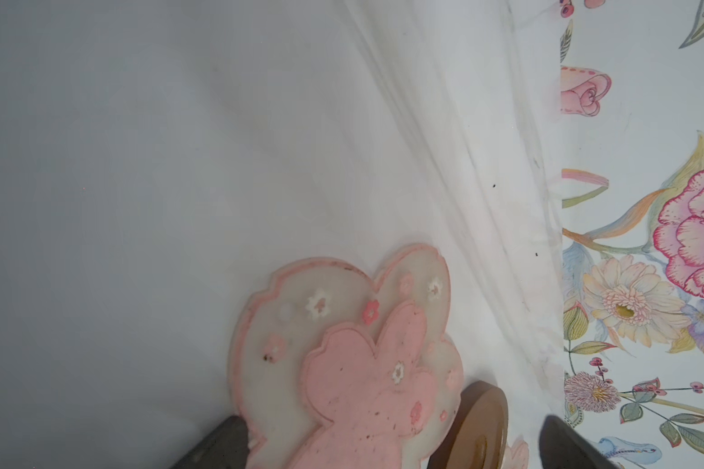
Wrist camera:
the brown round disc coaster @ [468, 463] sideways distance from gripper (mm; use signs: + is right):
54
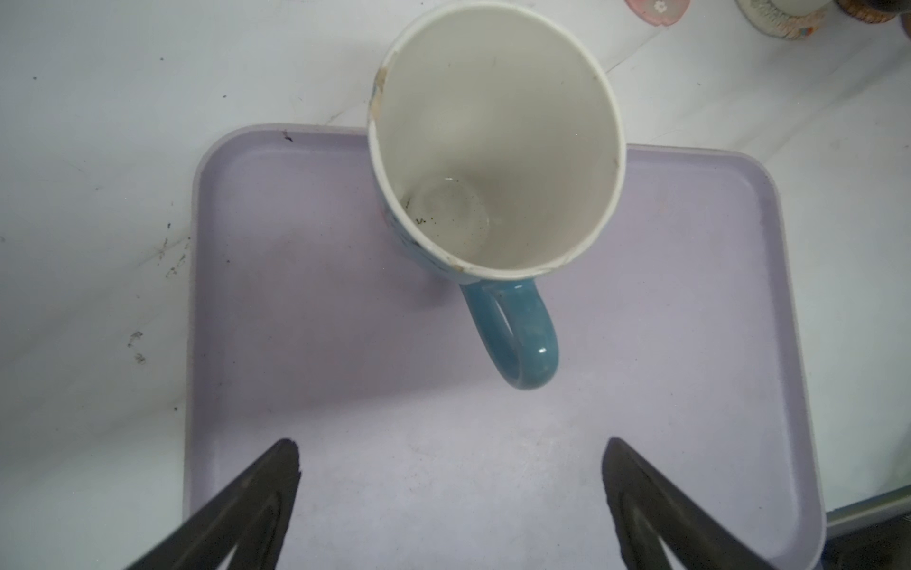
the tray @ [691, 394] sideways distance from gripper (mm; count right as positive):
166
